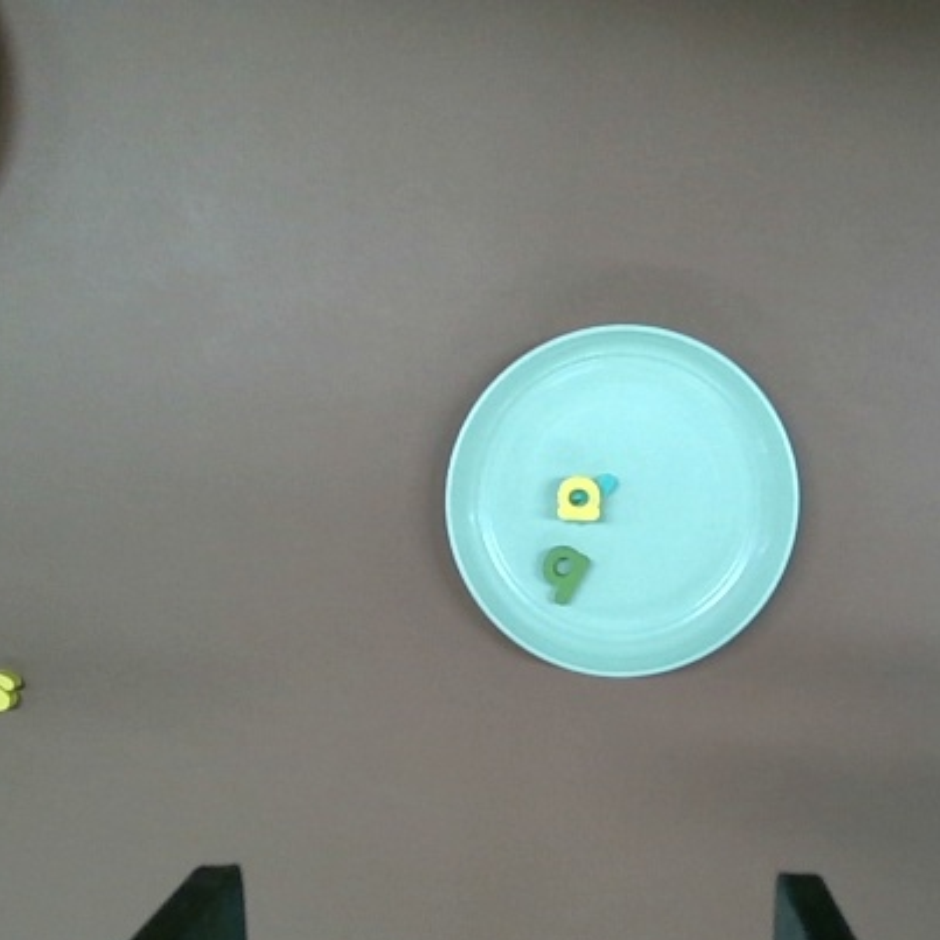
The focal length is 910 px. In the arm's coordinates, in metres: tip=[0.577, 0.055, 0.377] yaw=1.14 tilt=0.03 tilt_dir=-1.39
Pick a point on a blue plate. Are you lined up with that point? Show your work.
Blue plate: pixel (642, 407)
Spot straight below the gripper: (566, 582)
Gap right in the image ≈ 0.045 m
Gap up in the image ≈ 0.101 m
Image right, in the arm's axes = (cos(yaw), sin(yaw)) = (cos(1.14), sin(1.14)) = (0.418, 0.909)
Image up, in the arm's axes = (-sin(yaw), cos(yaw)) = (-0.909, 0.418)
Move = gap right * image right + gap up * image up = 0.045 * (0.418, 0.909) + 0.101 * (-0.909, 0.418) = (-0.073, 0.083) m
Goal = tip + move = (0.577, 0.055) + (-0.073, 0.083) = (0.504, 0.138) m
Distance to move = sqrt((-0.073)^2 + 0.083^2) = 0.111 m
Lined up (within 0.02 m)? 0.111 >= 0.02, so no
